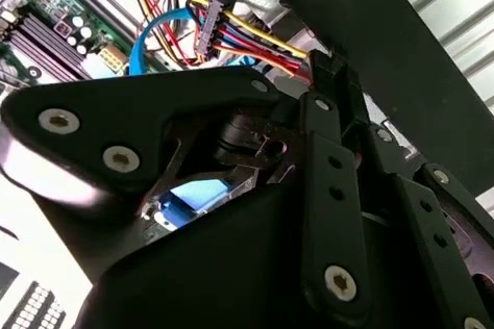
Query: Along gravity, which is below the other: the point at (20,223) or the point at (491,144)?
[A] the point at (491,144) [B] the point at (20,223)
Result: A
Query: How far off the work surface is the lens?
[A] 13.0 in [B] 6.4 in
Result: A
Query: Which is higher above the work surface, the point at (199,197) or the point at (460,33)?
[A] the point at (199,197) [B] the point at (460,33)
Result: A
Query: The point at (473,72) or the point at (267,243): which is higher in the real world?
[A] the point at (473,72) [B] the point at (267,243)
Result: B
